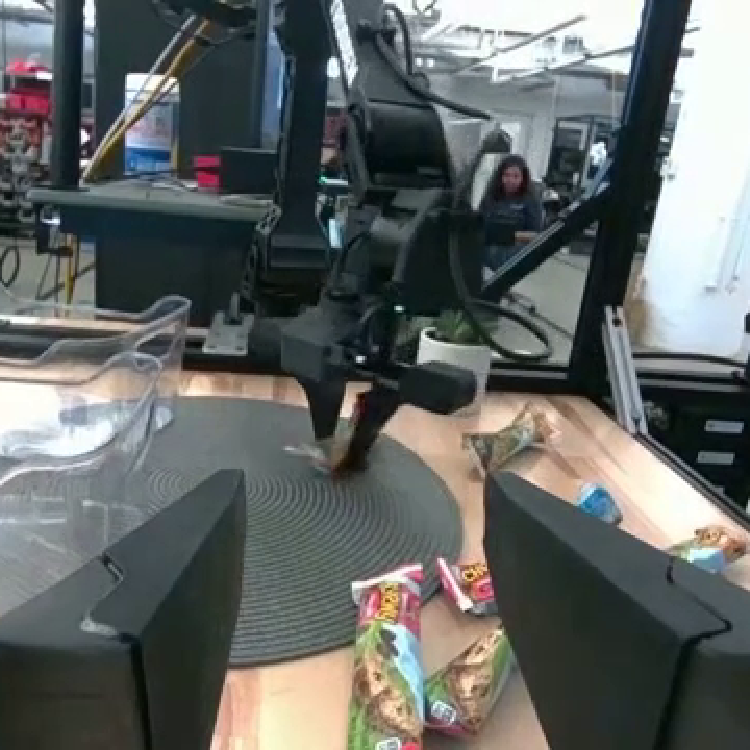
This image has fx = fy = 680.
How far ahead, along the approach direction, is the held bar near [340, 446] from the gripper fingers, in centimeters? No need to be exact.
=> Around 38 centimeters forward.
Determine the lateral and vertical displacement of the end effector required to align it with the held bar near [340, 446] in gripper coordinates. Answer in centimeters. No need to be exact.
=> It's 2 centimeters right and 17 centimeters down.
